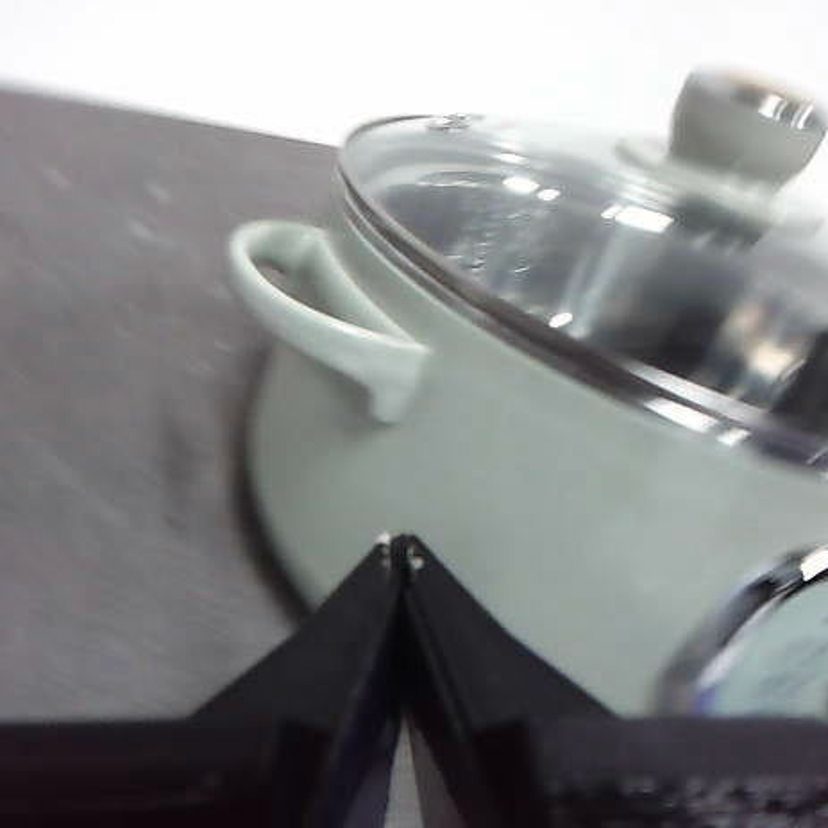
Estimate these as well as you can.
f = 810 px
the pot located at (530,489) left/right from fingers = right 3 cm
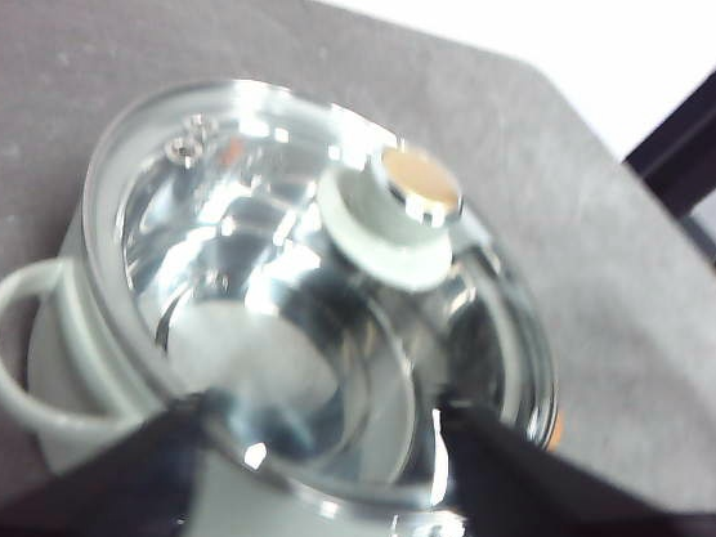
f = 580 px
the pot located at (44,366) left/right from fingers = left 12 cm
